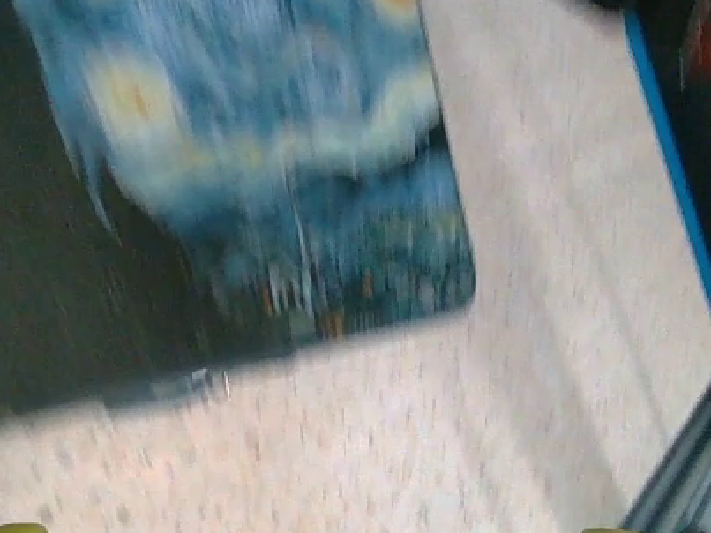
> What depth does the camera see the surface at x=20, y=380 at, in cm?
I'd estimate 11.6 centimetres.
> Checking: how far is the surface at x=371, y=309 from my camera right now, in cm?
Its depth is about 18.6 centimetres.
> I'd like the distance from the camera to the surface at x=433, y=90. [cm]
It's about 22.6 centimetres away.
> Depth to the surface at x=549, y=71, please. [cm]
The camera is 46.3 centimetres from the surface at x=549, y=71.
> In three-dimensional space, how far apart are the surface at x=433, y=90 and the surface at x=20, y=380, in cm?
Just about 15.7 centimetres.
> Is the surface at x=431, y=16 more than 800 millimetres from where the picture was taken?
Nope
